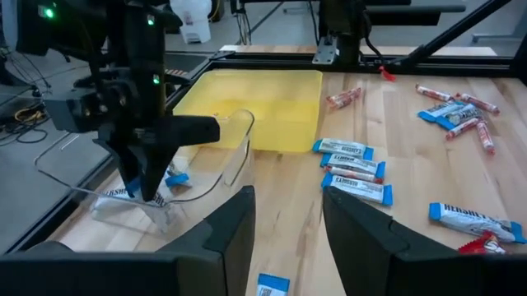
fingertips—the crinkly red packet at column 486, row 245 distance? Round it. Don't use digits.
Answer: Twelve inches.
